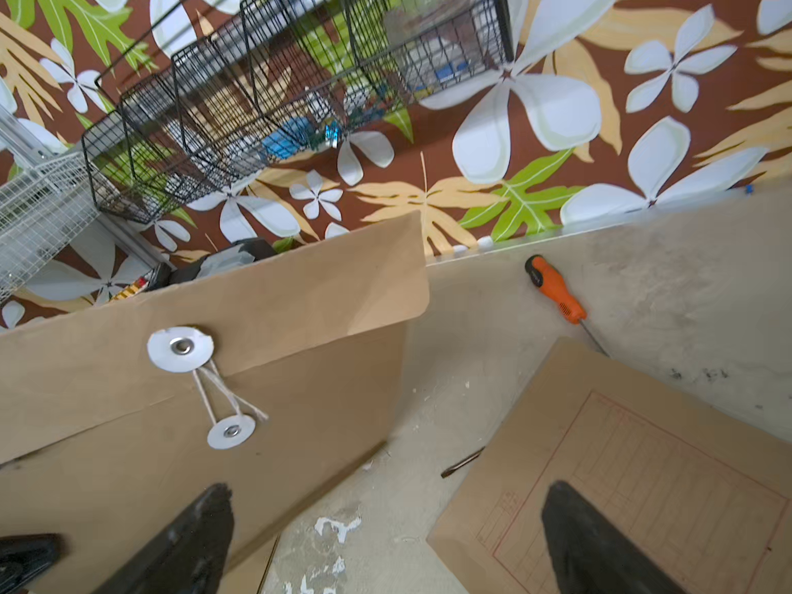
* **Euclidean distance to the orange screwdriver from fingertips:** 410 mm
* **the white disc near 231,431 fingertip range:** 150 mm
